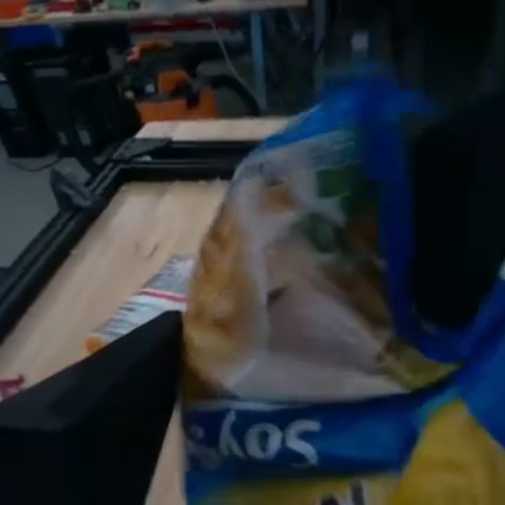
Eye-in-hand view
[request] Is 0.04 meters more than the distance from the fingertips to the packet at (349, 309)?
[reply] Yep
